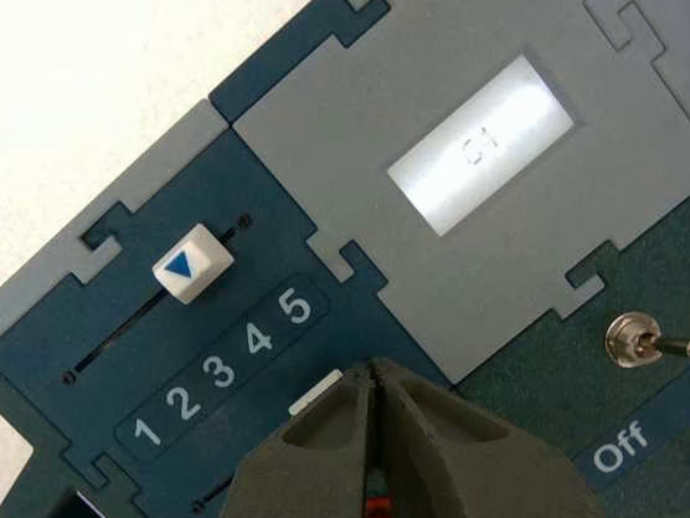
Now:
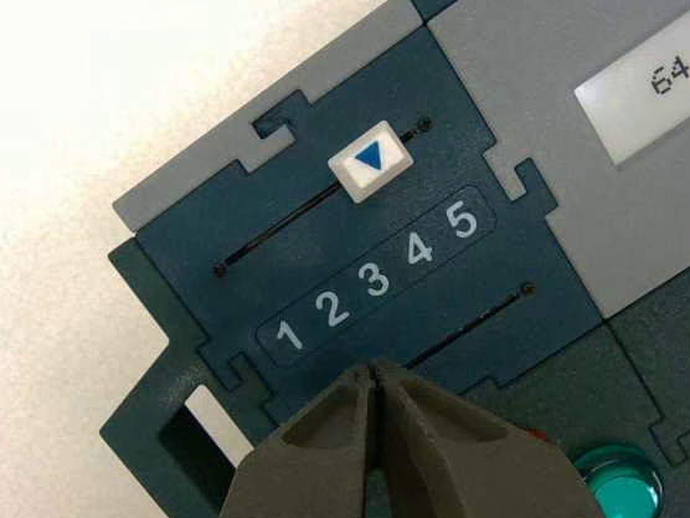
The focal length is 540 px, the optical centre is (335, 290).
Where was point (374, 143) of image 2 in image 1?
[183, 250]
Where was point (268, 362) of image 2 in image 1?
[131, 459]
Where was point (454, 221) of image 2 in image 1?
[288, 308]
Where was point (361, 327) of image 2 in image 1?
[215, 417]
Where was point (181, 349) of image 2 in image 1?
[46, 456]
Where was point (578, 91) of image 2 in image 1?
[391, 171]
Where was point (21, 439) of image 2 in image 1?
out of view
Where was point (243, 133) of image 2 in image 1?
[74, 248]
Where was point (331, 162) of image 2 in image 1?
[155, 268]
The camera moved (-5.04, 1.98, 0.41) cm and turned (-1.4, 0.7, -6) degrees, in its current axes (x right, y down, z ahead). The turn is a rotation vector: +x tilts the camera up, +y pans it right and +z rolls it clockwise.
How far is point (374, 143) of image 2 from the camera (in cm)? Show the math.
Same point in image 1: (183, 250)
Lens distortion: small
Without the rotation = (183, 250) rotated by (1.4, -0.7, 6) degrees = (181, 220)
Shift in x = 181 - 374 = -193 px
Pixels from centre = 181 - 335 = -154 px
Depth = (focal length * move right - pixels from centre * move ahead) / shift = (540 * (-5.04) - (-154) * 0.41) / (-193) = (-2721.6 - (-63.14)) / (-193) = -2658.46 / (-193) = 13.8 cm
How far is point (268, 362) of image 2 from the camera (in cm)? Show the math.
Same point in image 1: (131, 459)
Lens distortion: small
Without the rotation = (131, 459) rotated by (1.4, -0.7, 6) degrees = (109, 423)
Shift in x = 109 - 268 = -159 px
Pixels from centre = 109 - 335 = -226 px
Depth = (focal length * move right - pixels from centre * move ahead) / shift = (540 * (-5.04) - (-226) * 0.41) / (-159) = (-2721.6 - (-92.66)) / (-159) = -2628.94 / (-159) = 16.5 cm
